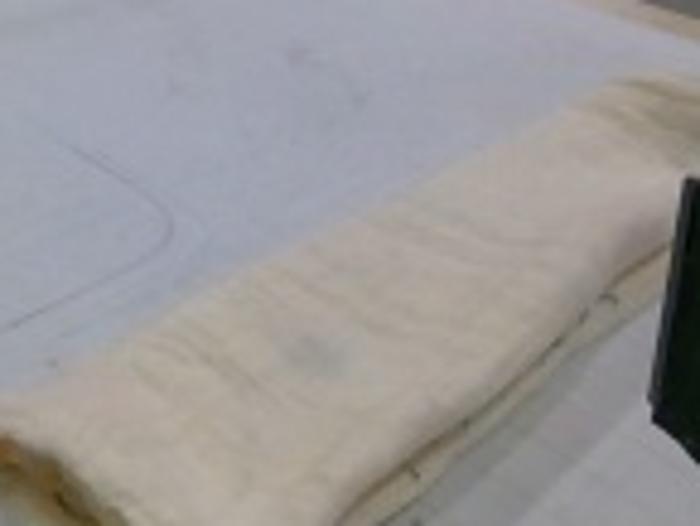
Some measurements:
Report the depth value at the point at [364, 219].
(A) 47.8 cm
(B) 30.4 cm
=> B
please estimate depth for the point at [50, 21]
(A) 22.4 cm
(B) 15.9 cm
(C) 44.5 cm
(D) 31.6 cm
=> C
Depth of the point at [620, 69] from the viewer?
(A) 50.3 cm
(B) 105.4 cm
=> A
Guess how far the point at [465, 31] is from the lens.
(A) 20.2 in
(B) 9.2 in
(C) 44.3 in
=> A
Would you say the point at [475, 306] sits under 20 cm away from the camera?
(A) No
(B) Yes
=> A
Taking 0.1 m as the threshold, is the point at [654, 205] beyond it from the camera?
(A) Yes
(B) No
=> A
